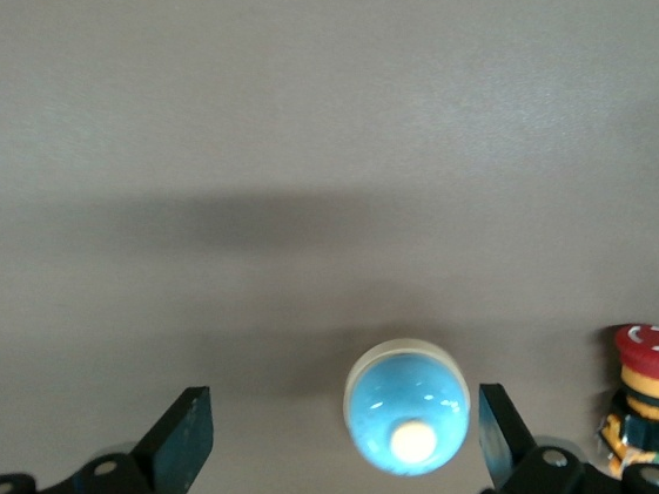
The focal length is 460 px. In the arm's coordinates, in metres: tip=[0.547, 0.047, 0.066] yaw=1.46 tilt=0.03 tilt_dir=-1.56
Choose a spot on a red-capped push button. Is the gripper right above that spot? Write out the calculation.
Red-capped push button: pixel (657, 398)
Going straight down, the gripper lands at: (356, 326)
Gap right in the image ≈ 0.141 m
Gap up in the image ≈ -0.027 m
Image right, in the arm's axes = (cos(yaw), sin(yaw)) = (cos(1.46), sin(1.46)) = (0.111, 0.994)
Image up, in the arm's axes = (-sin(yaw), cos(yaw)) = (-0.994, 0.111)
Move = gap right * image right + gap up * image up = 0.141 * (0.111, 0.994) + (-0.027) * (-0.994, 0.111) = (0.042, 0.137) m
Target = tip + move = (0.547, 0.047) + (0.042, 0.137) = (0.589, 0.184) m
Distance to move = sqrt(0.042^2 + 0.137^2) = 0.143 m
Lined up (within 0.02 m)? 0.143 >= 0.02, so no
